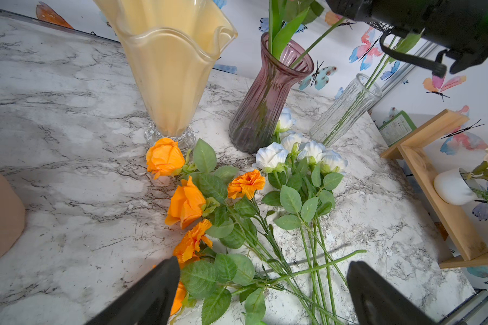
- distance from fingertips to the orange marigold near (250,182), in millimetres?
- About 212 mm.
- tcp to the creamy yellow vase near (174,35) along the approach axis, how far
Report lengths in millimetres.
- About 151 mm.
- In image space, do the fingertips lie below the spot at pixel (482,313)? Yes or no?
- No.
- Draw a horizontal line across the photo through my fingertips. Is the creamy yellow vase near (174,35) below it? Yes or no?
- No.
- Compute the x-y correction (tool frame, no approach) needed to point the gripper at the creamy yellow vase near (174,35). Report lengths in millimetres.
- Left: 87 mm, then up: 114 mm.
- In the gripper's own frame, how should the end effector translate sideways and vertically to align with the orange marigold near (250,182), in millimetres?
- Left: 21 mm, then down: 73 mm.
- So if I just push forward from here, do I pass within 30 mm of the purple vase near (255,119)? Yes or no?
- Yes.
